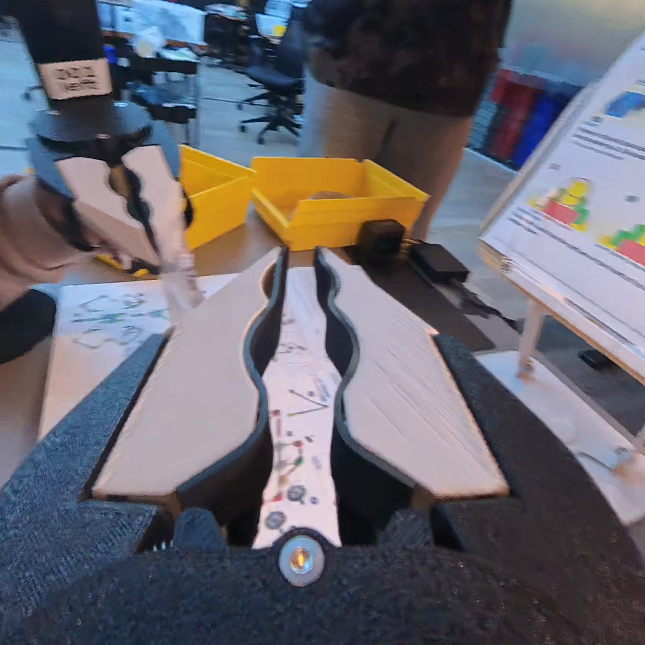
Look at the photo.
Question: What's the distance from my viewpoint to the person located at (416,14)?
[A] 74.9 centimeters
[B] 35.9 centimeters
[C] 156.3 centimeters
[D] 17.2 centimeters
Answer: A

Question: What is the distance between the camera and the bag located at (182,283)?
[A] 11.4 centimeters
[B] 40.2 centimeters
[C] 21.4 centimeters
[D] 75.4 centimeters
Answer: C

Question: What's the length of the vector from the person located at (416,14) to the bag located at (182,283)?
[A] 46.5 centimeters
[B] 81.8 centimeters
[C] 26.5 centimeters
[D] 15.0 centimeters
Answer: B

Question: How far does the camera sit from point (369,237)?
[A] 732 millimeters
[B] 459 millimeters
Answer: A

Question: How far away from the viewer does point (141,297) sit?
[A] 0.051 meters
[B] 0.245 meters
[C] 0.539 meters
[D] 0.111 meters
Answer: C

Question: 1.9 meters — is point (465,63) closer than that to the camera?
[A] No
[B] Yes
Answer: B

